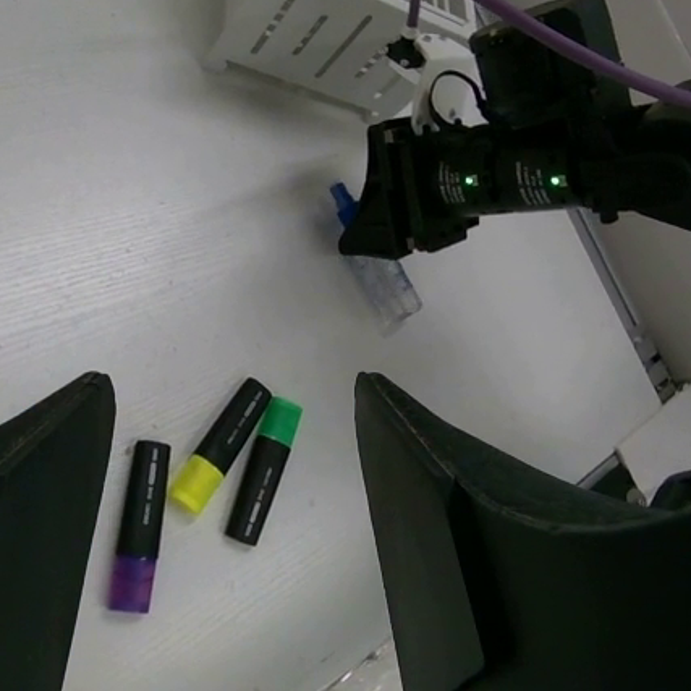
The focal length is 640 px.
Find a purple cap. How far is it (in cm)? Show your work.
Location: (131, 572)
Edges: (128, 612), (135, 558)
Size in pixels = √((135 − 128)² + (612 − 558)²) = 54 px
Physical size ≈ 3.1 cm
Distance from the camera = focal length × physical size / size in pixels = 640 × 3.1 / 54 = 36.7 cm
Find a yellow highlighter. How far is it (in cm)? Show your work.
Location: (207, 466)
Edges: (181, 505), (261, 385)
Size in pixels = √((261 − 181)² + (505 − 385)²) = 144 px
Physical size ≈ 10.2 cm
Distance from the camera = focal length × physical size / size in pixels = 640 × 10.2 / 144 = 45.3 cm
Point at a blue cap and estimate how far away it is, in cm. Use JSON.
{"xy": [347, 207], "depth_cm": 53.6}
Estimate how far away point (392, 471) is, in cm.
10.8
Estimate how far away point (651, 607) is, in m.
0.043
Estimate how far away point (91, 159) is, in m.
0.466
